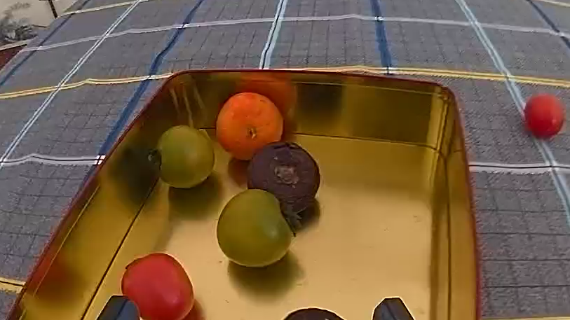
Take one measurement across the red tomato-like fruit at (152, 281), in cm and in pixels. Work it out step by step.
Physical size: about 3.4 cm
Opposite edges: (136, 259), (182, 319)
Apparent size = sqrt((182 - 136)^2 + (319 - 259)^2) = 76 px
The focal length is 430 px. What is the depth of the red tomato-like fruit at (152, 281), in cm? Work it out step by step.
Depth = focal length * physical size / apparent size = 430 * 3.4 / 76 = 19.2 cm
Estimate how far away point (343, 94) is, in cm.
24.7
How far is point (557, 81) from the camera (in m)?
0.296
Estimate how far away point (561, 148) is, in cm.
24.2
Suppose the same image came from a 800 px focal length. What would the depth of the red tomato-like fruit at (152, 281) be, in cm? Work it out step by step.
Depth = focal length * physical size / apparent size = 800 * 3.4 / 76 = 35.8 cm
